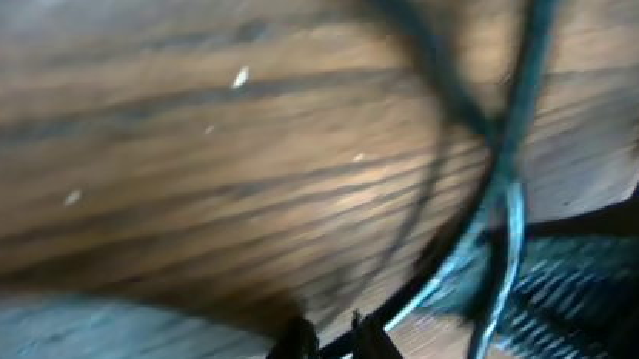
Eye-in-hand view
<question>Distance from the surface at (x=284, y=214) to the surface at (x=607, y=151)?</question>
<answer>About 12 centimeters.</answer>
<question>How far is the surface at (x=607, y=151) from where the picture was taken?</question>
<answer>Maybe 15 centimeters.</answer>
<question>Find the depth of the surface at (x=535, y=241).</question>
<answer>Estimated at 11 centimeters.</answer>
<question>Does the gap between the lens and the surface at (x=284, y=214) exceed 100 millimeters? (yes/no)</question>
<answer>no</answer>
